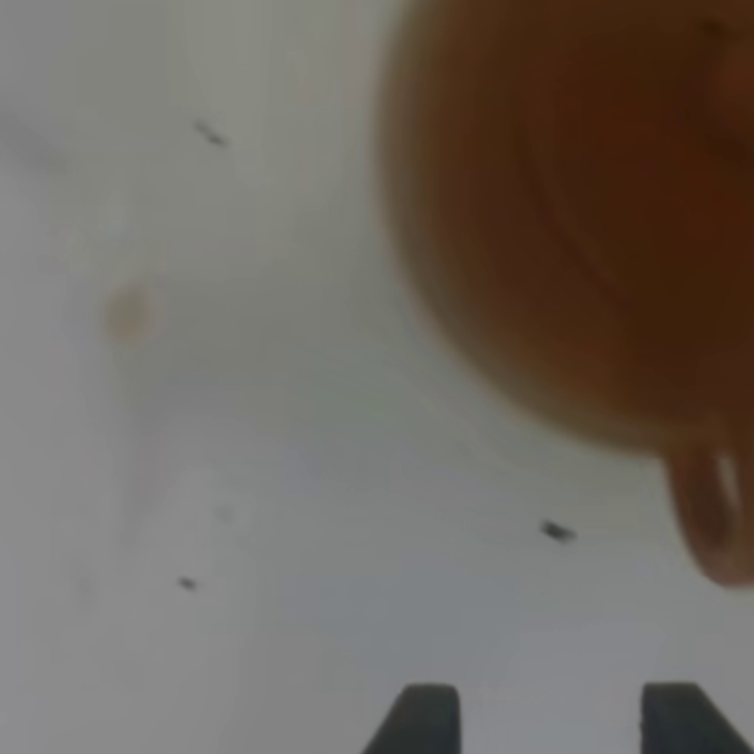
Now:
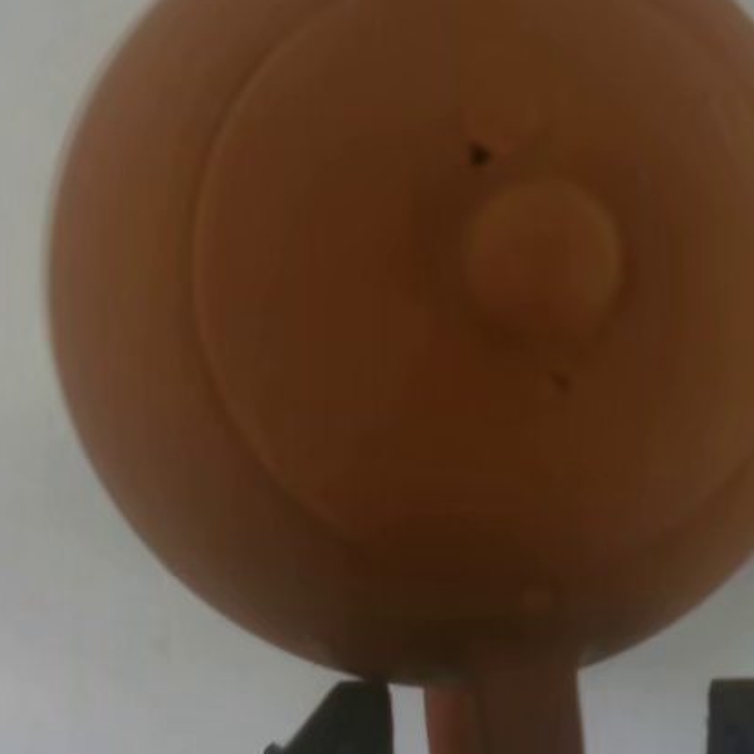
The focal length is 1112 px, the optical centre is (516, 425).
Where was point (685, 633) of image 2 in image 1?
out of view
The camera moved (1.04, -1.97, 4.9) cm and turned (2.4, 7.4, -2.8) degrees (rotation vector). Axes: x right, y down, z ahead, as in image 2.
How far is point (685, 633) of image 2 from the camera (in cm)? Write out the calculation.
In image 1: out of view, so can't triangulate
Estimated depth ≈ 17.3 cm
